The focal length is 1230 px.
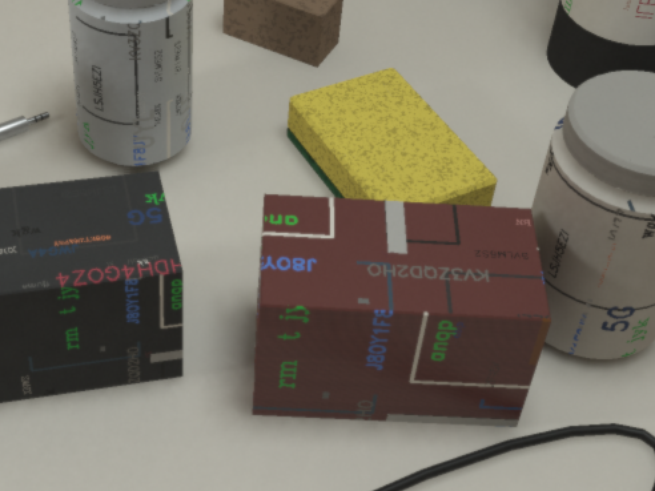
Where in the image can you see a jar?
(625,208)

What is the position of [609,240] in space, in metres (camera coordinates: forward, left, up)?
(0.523, -0.119, 0.002)

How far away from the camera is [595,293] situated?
1.790ft

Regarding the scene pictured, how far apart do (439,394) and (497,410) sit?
28 mm

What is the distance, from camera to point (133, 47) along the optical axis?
588mm

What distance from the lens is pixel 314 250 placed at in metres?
0.514

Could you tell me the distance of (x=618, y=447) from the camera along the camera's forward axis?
54.7 cm

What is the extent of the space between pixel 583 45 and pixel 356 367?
11.28 inches

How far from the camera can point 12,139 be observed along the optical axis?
657 mm

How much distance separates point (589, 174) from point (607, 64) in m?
0.213

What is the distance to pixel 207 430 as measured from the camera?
535 mm

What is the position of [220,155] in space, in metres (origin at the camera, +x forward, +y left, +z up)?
(0.662, 0.057, 0.049)

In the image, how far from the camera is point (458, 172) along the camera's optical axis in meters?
0.626

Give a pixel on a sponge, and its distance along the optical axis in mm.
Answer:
[385,144], 637 mm

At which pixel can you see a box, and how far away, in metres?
(27,292), 0.490 metres

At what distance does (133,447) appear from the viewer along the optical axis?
0.525 meters
